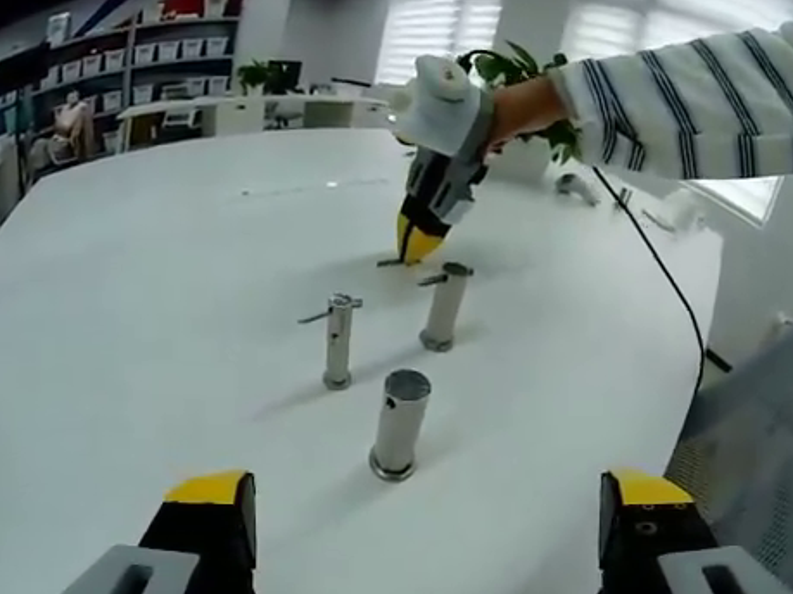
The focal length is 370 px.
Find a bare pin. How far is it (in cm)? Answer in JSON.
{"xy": [401, 423], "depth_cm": 15.6}
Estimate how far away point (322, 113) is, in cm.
312.9
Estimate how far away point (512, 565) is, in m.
0.148
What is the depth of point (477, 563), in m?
0.148
